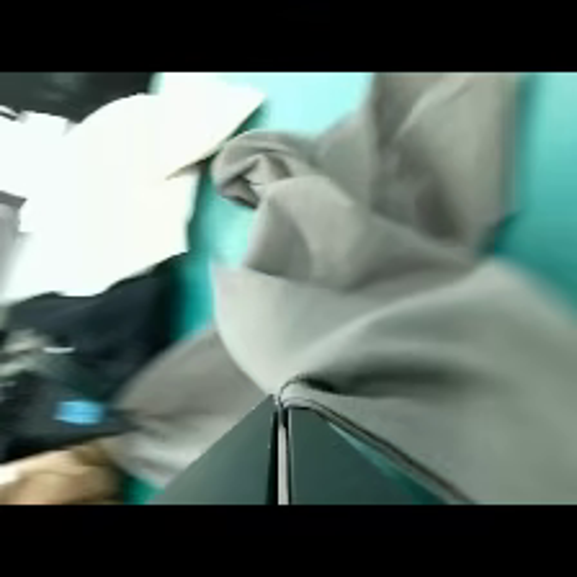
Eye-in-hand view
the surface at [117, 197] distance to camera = 0.668m
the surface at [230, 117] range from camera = 0.592m
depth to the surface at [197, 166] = 0.633m
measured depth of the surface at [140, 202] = 0.644m
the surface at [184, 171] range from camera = 0.634m
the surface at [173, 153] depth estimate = 0.637m
